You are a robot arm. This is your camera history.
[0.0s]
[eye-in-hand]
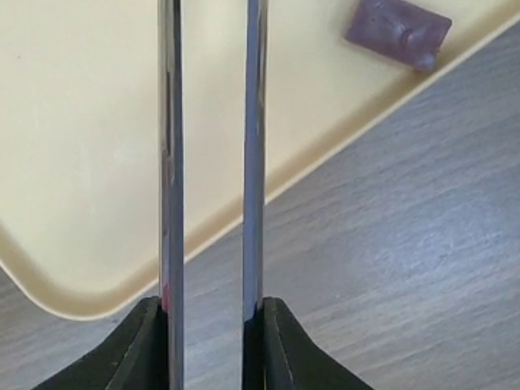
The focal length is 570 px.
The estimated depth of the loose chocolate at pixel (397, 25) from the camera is 21.8 cm.
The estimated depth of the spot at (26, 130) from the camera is 25.4 cm.
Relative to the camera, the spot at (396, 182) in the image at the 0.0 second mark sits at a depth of 25.1 cm.
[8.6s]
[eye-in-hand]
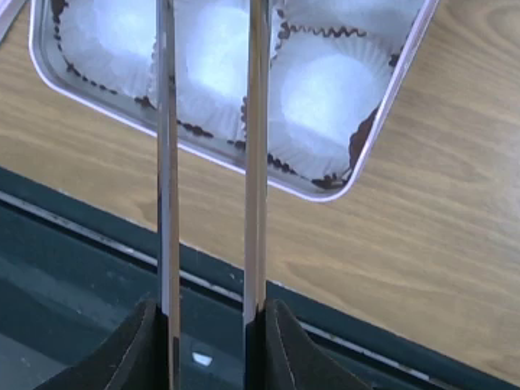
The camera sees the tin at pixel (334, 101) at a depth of 30.2 cm.
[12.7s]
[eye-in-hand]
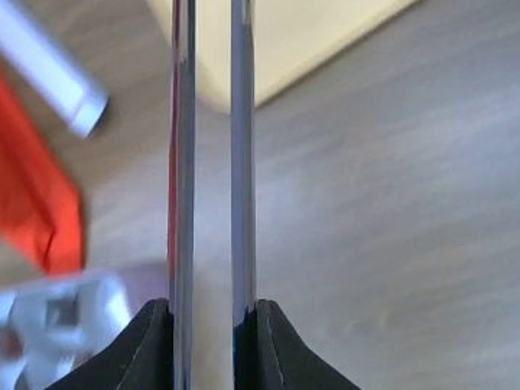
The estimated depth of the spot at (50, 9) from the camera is 46.4 cm.
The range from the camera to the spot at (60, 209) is 45.2 cm.
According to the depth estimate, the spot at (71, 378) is 8.9 cm from the camera.
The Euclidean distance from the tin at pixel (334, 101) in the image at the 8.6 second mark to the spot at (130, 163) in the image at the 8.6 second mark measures 14.5 cm.
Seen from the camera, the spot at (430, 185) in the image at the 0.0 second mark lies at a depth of 25.0 cm.
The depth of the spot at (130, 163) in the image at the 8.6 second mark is 37.2 cm.
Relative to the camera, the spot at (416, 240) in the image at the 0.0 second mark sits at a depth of 25.6 cm.
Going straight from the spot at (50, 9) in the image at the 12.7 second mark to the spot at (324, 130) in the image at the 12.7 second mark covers 24.9 cm.
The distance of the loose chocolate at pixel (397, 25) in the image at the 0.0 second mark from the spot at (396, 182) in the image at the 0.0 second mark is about 6.7 cm.
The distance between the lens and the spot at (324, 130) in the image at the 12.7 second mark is 39.3 cm.
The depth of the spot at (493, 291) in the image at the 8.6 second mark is 32.5 cm.
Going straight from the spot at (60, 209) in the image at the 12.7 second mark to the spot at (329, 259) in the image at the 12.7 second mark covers 22.1 cm.
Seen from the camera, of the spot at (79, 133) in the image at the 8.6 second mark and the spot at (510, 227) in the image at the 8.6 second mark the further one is the spot at (79, 133) in the image at the 8.6 second mark.
